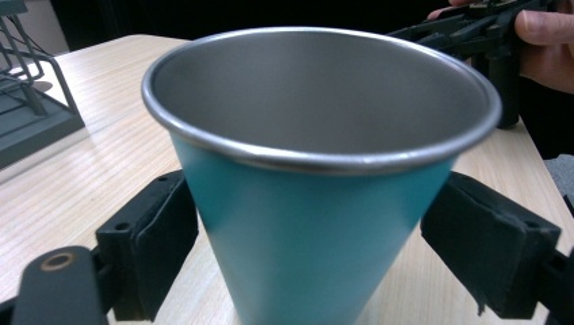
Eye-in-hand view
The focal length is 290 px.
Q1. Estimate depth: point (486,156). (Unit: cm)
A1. Approximately 24.2 centimeters.

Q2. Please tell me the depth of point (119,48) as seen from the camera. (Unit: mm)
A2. Approximately 458 millimeters.

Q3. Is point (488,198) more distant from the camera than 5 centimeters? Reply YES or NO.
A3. YES.

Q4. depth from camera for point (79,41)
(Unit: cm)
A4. Approximately 125.8 centimeters.

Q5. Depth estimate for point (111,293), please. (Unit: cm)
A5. Approximately 6.4 centimeters.

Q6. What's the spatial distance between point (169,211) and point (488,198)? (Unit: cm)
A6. Approximately 8.3 centimeters.

